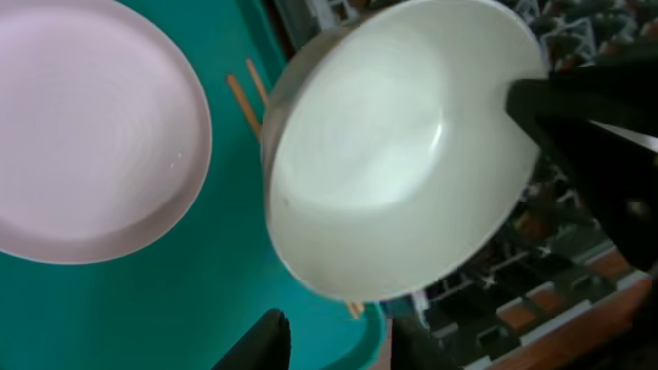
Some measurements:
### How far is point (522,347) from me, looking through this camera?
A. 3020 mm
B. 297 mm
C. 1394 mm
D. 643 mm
B. 297 mm

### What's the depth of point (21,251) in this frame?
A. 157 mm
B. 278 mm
B. 278 mm

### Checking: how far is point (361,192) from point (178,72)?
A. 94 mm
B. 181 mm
B. 181 mm

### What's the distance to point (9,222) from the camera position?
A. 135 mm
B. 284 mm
B. 284 mm

